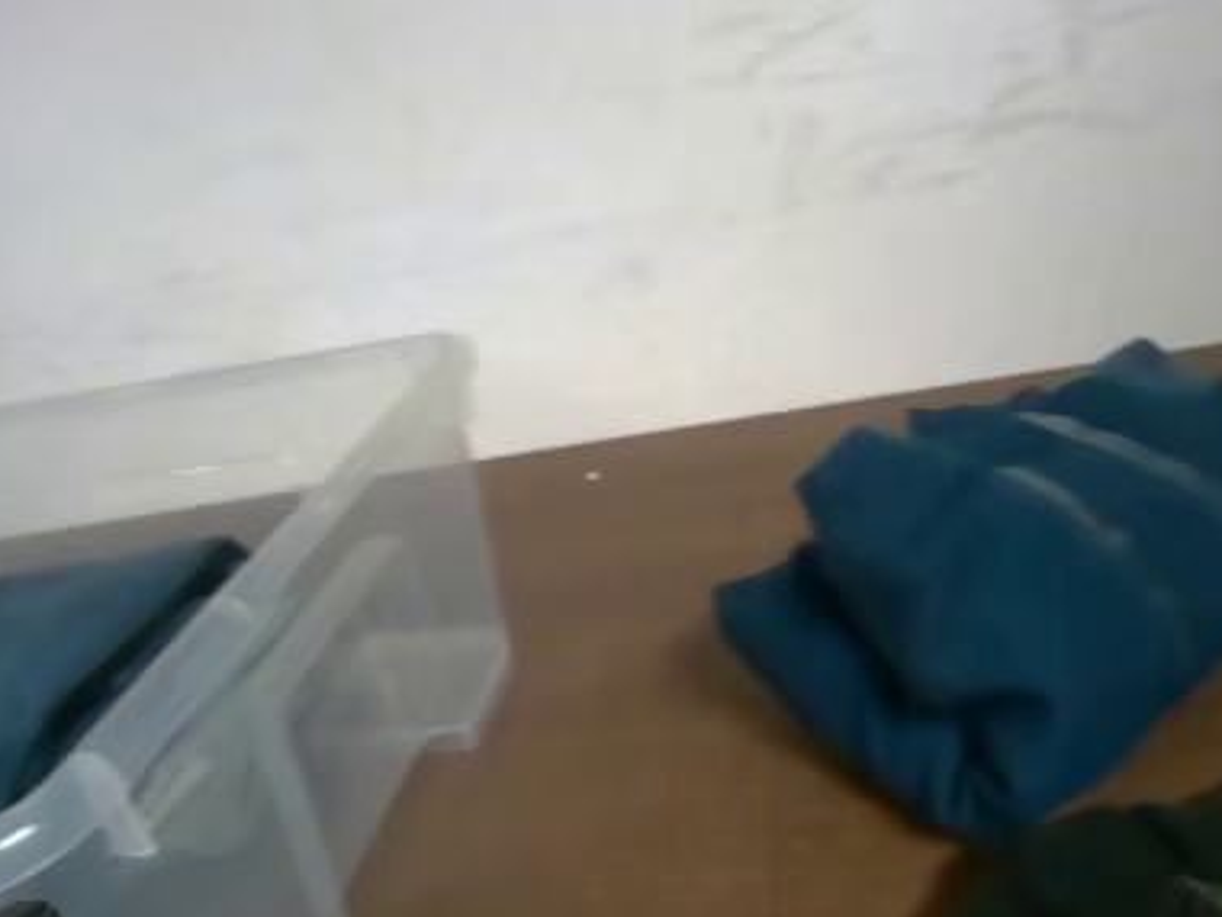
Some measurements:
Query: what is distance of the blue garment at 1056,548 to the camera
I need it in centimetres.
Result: 29 centimetres
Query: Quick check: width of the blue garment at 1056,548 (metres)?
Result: 0.12 metres
